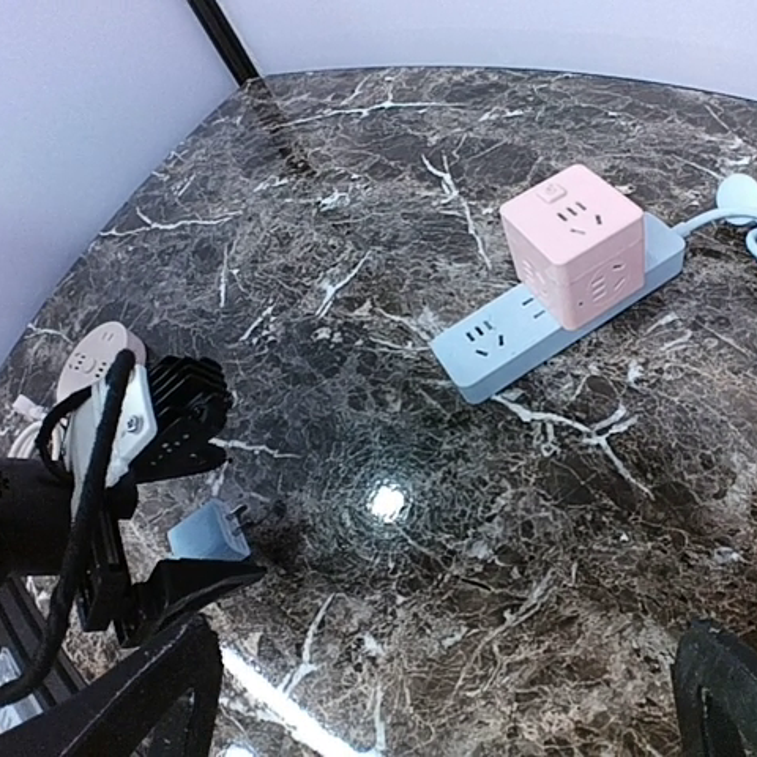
With pixel columns counted from the left edge, is the blue power strip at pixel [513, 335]'s column minus the centre column negative or positive?
positive
Moving sideways at a steady speed, the pink cube socket would exit the picture slowest by heading which way, left or right?
left
